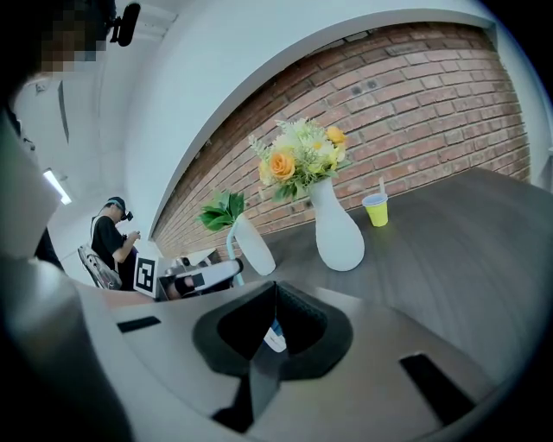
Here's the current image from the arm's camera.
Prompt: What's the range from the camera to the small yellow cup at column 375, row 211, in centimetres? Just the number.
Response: 31.2

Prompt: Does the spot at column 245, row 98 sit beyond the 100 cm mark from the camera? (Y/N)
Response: N.

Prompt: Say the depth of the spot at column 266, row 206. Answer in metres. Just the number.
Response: 0.717

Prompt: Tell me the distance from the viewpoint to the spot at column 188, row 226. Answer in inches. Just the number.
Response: 49.3

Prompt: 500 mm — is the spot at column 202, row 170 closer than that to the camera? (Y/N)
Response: N.

